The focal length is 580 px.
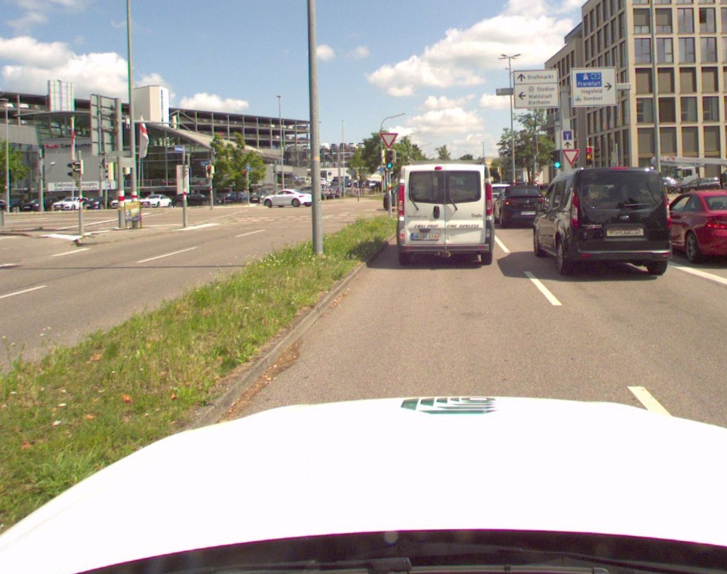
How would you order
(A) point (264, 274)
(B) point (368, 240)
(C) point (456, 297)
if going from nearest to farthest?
(C) point (456, 297) → (A) point (264, 274) → (B) point (368, 240)

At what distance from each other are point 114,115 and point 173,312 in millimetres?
25388

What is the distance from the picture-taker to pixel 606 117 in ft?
230

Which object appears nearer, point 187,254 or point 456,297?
point 456,297

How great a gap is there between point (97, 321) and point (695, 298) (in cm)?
749

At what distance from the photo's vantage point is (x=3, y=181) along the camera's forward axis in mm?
57664

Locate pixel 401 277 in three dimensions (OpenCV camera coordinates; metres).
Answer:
(0.69, -0.17, 9.81)

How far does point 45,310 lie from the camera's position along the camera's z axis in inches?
340

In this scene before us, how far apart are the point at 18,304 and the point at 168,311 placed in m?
3.52

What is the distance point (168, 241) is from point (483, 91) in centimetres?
1467

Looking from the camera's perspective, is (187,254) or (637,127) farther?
(637,127)

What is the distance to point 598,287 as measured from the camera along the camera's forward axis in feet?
27.5

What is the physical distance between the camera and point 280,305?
7071 millimetres

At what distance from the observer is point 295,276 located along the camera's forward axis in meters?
8.66

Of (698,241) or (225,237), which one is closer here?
(698,241)

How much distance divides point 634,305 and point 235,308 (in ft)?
15.7

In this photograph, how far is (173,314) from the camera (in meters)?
6.80

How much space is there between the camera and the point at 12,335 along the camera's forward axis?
7.13 meters

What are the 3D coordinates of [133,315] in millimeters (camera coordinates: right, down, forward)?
(-2548, 262, 7191)

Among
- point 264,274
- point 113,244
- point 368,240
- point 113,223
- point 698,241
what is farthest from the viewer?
point 113,223

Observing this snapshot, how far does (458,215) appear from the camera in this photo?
34.3 feet

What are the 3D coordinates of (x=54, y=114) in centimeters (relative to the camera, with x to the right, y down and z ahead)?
(-3753, -2136, 7450)

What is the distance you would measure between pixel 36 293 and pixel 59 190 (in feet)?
239
